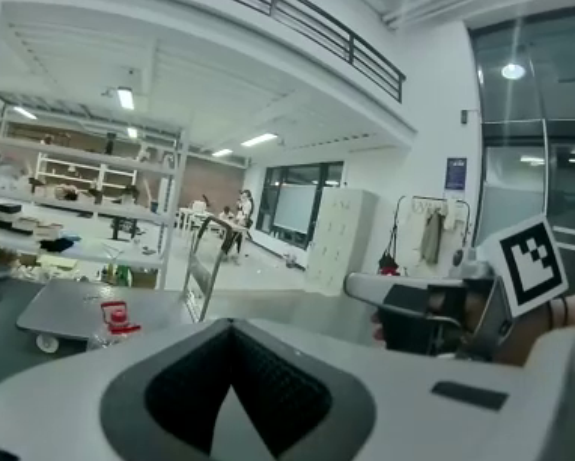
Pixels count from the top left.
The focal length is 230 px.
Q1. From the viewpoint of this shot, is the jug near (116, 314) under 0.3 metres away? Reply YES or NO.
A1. NO

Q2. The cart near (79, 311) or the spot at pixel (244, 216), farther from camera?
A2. spot at pixel (244, 216)

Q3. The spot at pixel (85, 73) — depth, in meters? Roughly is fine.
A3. 2.1

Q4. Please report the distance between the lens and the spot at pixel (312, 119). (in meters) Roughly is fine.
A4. 3.7

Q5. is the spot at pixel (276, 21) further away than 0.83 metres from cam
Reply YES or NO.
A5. YES

